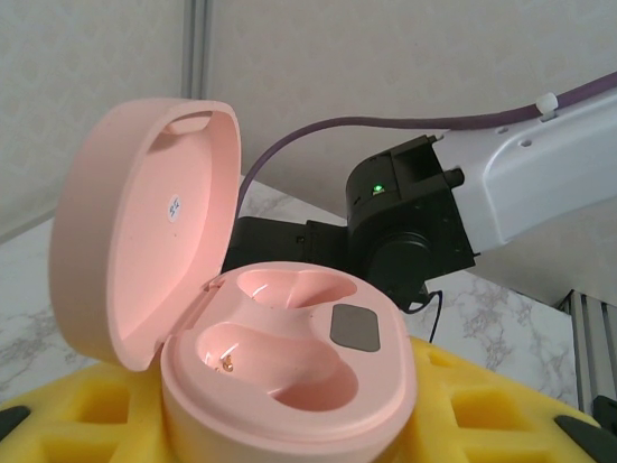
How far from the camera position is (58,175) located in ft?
2.037

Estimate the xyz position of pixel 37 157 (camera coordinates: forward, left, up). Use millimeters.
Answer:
(572, 367, 100)

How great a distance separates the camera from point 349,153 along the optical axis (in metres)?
0.764

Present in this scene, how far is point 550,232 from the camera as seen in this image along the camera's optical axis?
2.274ft

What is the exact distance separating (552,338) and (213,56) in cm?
70.3

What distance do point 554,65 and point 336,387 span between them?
0.658 metres

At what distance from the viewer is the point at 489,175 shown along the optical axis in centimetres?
23.4

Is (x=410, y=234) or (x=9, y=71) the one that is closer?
(x=410, y=234)

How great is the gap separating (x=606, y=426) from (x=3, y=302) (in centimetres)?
68.2

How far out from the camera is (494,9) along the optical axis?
58.3 cm

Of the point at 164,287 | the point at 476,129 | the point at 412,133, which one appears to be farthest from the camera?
the point at 412,133

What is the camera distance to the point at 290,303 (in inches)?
3.74

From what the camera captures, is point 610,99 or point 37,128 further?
point 37,128

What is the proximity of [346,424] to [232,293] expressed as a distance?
1.54 inches

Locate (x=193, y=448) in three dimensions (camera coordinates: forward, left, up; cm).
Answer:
(5.6, 1.5, -2.8)

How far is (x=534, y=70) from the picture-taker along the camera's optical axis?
23.59 inches

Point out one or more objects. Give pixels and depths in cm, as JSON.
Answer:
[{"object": "pink case", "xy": [286, 379], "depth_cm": 6.7}]

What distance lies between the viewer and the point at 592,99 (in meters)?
0.227
